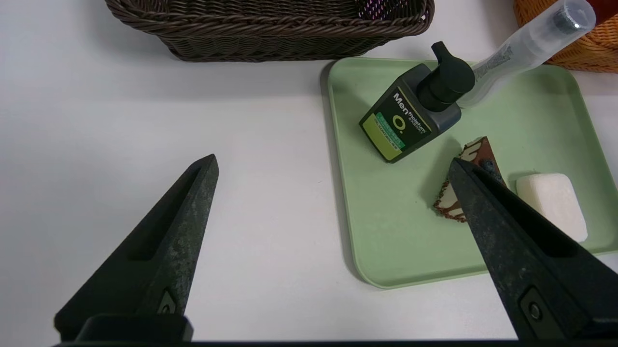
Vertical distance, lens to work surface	31.7cm
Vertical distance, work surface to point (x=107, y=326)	24.8cm
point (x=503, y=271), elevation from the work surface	23.8cm
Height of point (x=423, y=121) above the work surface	9.4cm
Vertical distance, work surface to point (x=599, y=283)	26.1cm
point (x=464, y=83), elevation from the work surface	13.7cm
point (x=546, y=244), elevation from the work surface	24.8cm
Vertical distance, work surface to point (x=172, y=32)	9.2cm
